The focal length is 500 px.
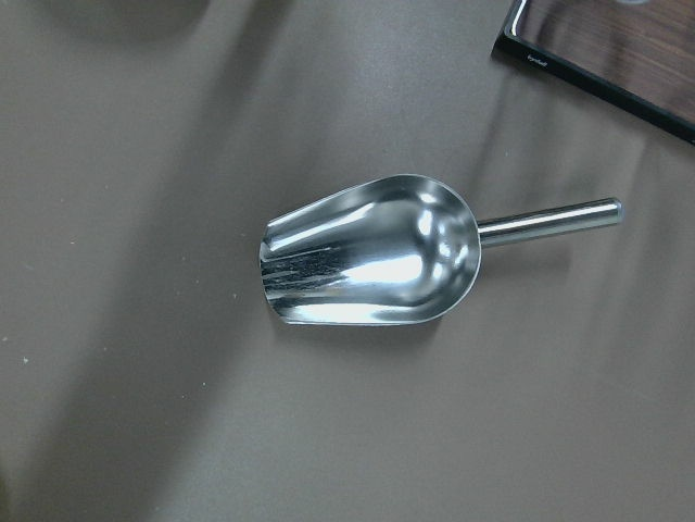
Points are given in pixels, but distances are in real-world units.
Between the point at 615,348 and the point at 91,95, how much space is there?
1.371ft

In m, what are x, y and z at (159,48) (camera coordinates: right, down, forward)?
(-0.135, -0.150, 0.357)

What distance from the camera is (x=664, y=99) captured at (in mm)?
384

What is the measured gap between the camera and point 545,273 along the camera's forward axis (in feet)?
1.22

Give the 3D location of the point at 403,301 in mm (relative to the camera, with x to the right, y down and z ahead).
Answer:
(36, 28, 334)

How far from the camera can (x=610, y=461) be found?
14.32 inches

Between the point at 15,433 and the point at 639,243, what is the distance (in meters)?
0.46

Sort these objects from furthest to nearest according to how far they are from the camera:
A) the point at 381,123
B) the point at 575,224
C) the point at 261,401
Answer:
the point at 381,123 → the point at 261,401 → the point at 575,224

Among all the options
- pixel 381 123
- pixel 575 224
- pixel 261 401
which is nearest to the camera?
pixel 575 224

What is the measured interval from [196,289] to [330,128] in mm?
149

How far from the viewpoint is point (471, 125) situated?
37.4 cm

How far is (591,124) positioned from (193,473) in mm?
383

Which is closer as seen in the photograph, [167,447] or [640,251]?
[167,447]

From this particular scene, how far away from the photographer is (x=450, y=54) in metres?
0.38

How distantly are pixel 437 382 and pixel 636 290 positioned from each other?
16.7cm

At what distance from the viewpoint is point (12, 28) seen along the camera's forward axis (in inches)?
13.72

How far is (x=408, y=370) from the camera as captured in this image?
1.166 feet

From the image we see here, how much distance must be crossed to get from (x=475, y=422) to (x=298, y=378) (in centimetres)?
12.9

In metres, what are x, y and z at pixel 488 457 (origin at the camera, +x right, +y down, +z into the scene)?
(0.099, 0.140, 0.356)

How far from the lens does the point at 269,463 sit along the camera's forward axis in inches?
13.44

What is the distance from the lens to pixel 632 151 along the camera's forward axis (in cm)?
38.4

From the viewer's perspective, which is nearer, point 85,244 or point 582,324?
point 85,244

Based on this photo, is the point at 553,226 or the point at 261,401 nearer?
the point at 553,226
